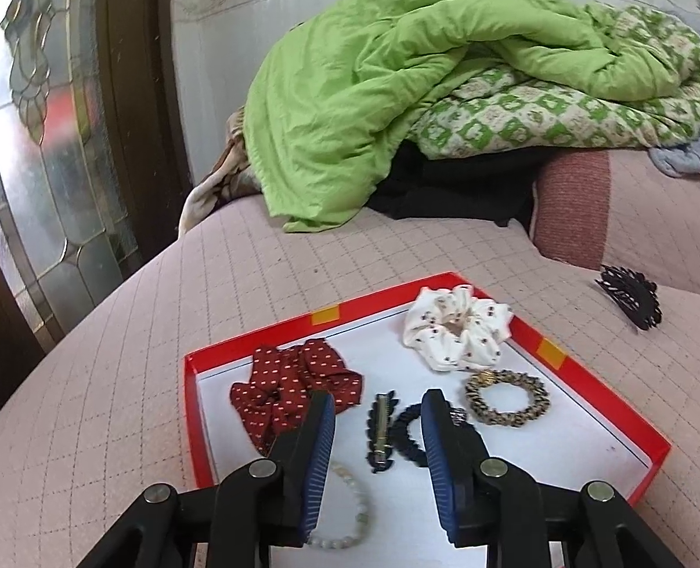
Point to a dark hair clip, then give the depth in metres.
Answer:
(380, 433), 0.214 metres

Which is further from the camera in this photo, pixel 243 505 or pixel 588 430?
pixel 588 430

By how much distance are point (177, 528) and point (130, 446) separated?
0.712ft

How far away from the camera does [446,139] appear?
476 millimetres

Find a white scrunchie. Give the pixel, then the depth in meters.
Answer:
[454, 335], 0.267 meters

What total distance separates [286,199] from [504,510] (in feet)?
1.546

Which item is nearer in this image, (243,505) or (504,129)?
(243,505)

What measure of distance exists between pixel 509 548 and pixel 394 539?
0.145 metres

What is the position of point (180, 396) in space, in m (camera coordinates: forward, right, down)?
(0.266, -0.144, 0.091)

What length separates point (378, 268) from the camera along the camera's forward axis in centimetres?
40.9

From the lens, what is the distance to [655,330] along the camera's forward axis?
0.293 meters

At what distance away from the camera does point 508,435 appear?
209mm

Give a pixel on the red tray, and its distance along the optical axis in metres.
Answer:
[598,388], 0.204 metres

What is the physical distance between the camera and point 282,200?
483 mm

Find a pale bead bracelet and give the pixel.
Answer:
(350,512)

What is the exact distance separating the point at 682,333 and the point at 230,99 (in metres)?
1.089

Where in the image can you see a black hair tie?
(411, 430)

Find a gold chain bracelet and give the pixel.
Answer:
[507, 399]

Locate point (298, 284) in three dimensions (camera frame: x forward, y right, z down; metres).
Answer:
(0.396, -0.058, 0.001)

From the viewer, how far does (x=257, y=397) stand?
8.88 inches

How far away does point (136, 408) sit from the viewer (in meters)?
0.253

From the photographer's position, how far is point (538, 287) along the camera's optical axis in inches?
14.82

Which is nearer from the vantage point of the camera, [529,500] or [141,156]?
[529,500]
